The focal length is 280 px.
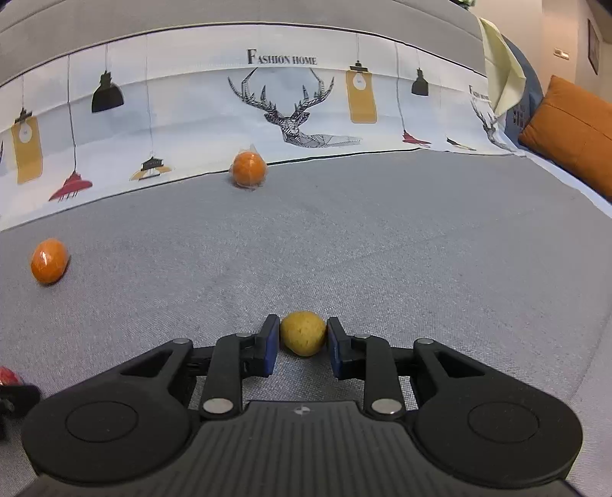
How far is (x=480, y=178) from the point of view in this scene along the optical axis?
1.256 ft

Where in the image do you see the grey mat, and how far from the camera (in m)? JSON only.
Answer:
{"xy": [382, 249], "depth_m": 0.223}

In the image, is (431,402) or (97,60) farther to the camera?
(97,60)

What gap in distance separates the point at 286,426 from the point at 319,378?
88mm

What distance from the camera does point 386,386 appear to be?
6.6 centimetres

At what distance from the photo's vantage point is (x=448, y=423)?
4.7 cm

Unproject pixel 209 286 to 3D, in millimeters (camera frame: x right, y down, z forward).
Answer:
(-64, 20, 184)

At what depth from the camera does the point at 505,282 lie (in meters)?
0.195

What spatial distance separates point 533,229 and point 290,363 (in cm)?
33.3

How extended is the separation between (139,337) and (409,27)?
2.370 feet

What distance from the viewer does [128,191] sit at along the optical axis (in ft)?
0.973

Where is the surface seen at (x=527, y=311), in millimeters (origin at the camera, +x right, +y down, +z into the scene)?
(171, 42, 168)

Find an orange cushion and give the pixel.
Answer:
(570, 129)

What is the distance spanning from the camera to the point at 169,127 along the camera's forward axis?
371 mm

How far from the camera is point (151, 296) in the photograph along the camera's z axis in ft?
0.568

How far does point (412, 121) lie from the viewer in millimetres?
535

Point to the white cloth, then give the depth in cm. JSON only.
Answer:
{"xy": [191, 114], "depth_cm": 37.9}

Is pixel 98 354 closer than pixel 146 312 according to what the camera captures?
Yes

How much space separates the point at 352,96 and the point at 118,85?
0.410m

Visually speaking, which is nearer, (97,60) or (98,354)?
(98,354)

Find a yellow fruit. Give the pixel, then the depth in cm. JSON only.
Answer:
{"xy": [303, 332], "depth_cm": 12.7}
